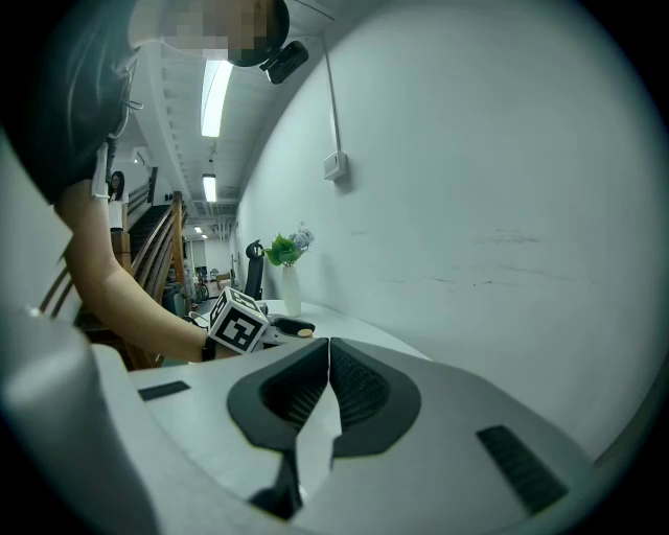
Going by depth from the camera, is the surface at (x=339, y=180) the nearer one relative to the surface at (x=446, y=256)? no
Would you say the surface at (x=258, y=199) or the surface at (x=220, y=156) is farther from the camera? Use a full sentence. Of the two, the surface at (x=258, y=199) and the surface at (x=220, y=156), the farther is the surface at (x=220, y=156).
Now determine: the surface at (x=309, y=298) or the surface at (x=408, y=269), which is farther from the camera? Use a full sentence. Out of the surface at (x=309, y=298) and the surface at (x=408, y=269), the one further from the camera is the surface at (x=309, y=298).
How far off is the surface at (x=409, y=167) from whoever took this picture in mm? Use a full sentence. Relative to the camera, the surface at (x=409, y=167) sits at a depth of 352 millimeters.
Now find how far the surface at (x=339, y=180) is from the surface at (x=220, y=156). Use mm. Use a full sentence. The real-world distance between the surface at (x=220, y=156) and the surface at (x=339, y=180) is approximately 2618 millimeters.
